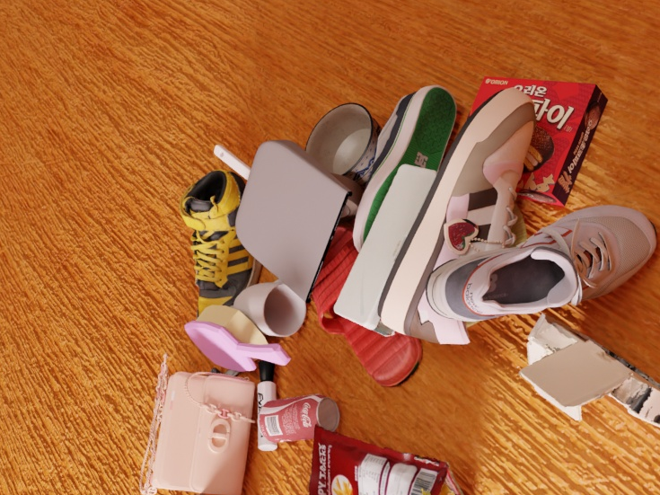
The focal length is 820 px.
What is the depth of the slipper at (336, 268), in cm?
102.9
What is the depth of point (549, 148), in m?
0.95
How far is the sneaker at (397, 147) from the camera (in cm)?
104.7
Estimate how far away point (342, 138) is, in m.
1.09
